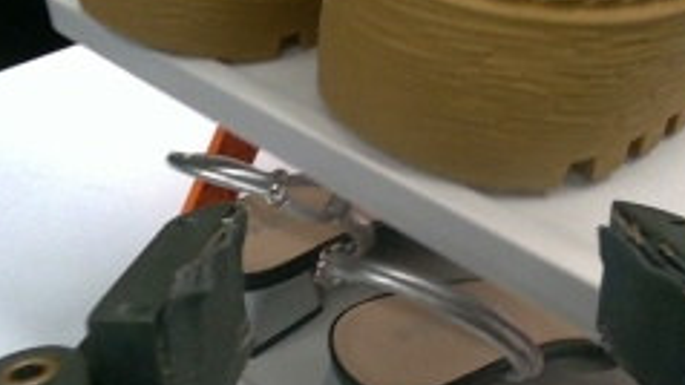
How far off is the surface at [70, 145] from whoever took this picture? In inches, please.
The surface at [70, 145] sits 17.2 in from the camera.

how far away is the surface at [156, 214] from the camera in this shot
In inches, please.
The range from the camera to the surface at [156, 214] is 15.1 in.

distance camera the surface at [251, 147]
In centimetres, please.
The surface at [251, 147] is at a depth of 32.8 cm.

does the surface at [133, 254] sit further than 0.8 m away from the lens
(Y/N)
N

